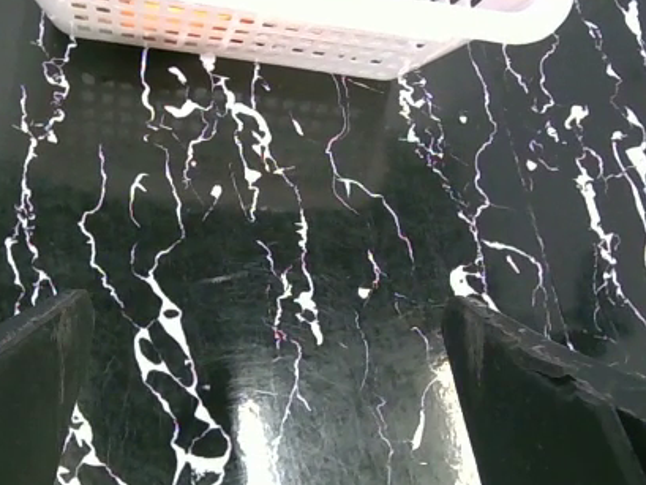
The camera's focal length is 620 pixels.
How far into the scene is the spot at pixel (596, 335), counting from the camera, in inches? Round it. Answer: 14 inches
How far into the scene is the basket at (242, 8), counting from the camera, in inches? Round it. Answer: 9 inches
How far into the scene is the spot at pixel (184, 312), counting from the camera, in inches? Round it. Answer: 11 inches
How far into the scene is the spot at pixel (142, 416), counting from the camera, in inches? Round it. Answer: 11 inches
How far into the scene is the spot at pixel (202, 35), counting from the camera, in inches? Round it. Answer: 11 inches
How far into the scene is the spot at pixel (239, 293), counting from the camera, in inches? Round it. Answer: 12 inches
